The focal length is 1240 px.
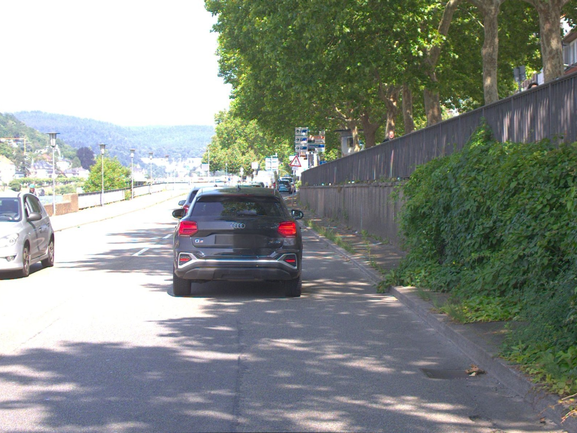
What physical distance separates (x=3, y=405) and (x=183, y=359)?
2568mm

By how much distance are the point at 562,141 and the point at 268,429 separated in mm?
7075

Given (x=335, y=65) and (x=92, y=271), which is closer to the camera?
(x=92, y=271)

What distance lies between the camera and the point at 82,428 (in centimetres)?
781

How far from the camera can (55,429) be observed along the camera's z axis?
776 cm

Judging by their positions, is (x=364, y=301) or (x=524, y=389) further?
(x=364, y=301)

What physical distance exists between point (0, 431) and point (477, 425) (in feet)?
10.2

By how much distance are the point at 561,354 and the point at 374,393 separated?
1.47 metres

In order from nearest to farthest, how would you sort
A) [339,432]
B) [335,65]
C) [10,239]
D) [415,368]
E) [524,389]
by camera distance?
[339,432] → [524,389] → [415,368] → [10,239] → [335,65]

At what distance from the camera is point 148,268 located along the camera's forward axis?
22.9 m

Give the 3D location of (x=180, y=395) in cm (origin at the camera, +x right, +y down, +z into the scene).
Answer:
(-79, 130, 904)

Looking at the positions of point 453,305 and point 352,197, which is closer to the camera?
point 453,305

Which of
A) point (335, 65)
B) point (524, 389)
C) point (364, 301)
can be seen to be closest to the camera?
point (524, 389)

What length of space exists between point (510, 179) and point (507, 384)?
4.14m

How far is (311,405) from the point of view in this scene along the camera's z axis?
8973mm

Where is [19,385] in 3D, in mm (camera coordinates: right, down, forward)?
(-2043, 1271, 9352)

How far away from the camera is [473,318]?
1267 cm

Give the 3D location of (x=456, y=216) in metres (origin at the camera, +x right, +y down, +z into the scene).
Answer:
(2.38, -0.01, 17.52)

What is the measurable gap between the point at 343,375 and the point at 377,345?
188 cm

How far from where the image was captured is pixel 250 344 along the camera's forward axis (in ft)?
40.0

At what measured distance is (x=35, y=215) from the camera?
22906 millimetres

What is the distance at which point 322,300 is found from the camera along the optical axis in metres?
16.7

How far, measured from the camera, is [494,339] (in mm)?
11638
